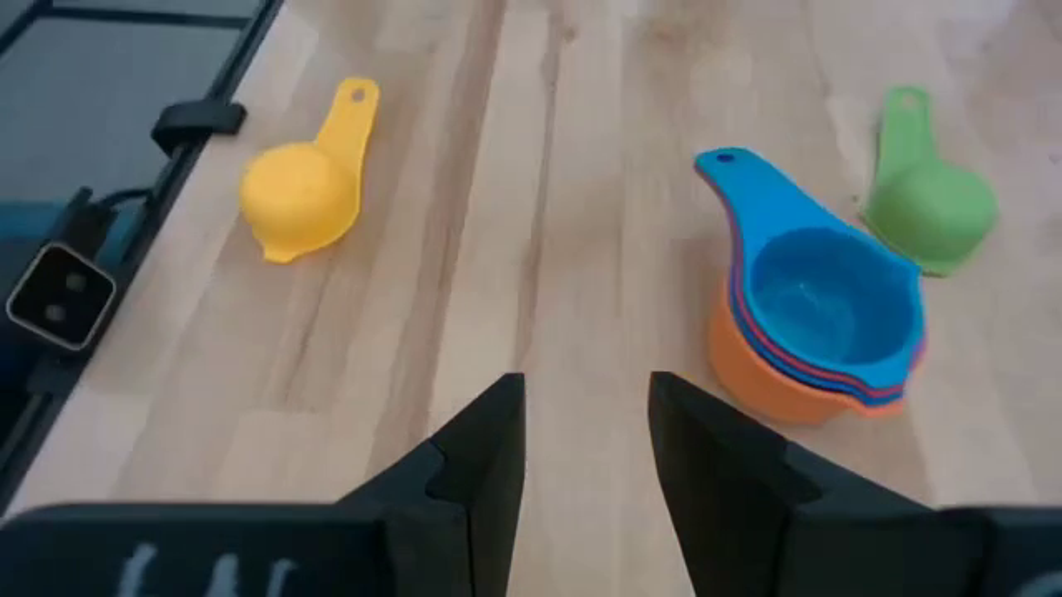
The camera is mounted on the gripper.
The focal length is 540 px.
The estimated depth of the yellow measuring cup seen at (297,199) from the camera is 28.8 cm.
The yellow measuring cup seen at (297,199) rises 3.5 cm from the tabletop.
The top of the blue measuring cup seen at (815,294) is 6.0 cm above the tabletop.
